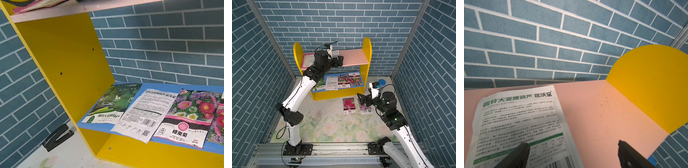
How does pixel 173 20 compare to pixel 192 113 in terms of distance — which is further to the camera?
pixel 173 20

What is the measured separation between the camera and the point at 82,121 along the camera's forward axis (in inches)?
21.84

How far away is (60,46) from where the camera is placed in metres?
0.522

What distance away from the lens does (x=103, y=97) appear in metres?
0.613

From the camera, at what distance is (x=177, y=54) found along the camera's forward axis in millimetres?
648

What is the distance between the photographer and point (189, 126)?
1.274 ft

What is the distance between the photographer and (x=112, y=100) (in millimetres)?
584

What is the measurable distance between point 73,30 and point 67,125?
1.372ft

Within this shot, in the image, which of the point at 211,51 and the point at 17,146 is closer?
the point at 211,51

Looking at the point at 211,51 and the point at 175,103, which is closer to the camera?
the point at 175,103

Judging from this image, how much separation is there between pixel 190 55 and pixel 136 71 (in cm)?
28.3

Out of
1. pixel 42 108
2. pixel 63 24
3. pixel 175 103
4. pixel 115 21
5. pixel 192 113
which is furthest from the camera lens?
pixel 42 108

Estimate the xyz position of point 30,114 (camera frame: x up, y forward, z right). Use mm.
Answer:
(-118, 838, -305)

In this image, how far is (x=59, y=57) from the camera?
0.521 metres

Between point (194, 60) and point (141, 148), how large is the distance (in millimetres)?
323

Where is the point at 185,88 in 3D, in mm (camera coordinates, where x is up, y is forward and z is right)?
(-10, 503, 207)

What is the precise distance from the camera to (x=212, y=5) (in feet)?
1.613

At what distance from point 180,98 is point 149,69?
1.077 feet

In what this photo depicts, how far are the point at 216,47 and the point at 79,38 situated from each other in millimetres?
395

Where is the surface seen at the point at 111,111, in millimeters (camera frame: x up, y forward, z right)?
(-72, 541, 4)

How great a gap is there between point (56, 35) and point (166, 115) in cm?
31.8

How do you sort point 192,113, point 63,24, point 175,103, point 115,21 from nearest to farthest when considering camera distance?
point 192,113
point 175,103
point 63,24
point 115,21

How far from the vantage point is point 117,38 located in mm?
822
